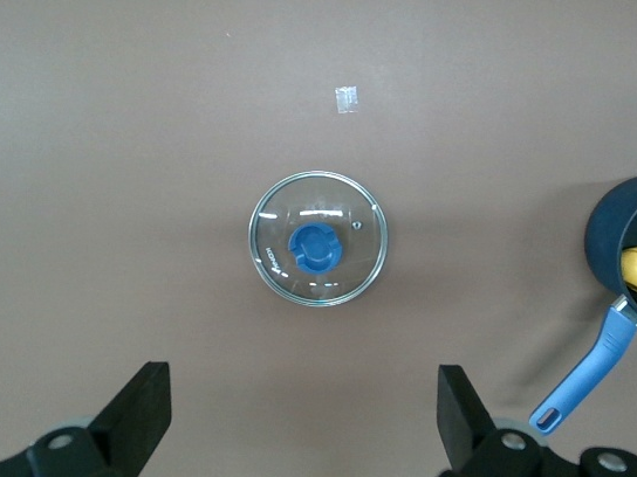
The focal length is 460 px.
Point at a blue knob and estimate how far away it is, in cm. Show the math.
Pixel: (314, 246)
Edges: (304, 224), (327, 271)
Span in pixels = √((327 − 304)² + (271 − 224)²) = 52 px
Physical span ≈ 6.0 cm
Depth = focal length × physical span ÷ span in pixels = 460 × 6.0 ÷ 52 = 53.1 cm
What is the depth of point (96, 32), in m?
0.539
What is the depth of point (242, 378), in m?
0.598
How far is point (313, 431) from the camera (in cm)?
60.7
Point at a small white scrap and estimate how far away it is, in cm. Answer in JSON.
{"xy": [346, 94], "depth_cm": 54.1}
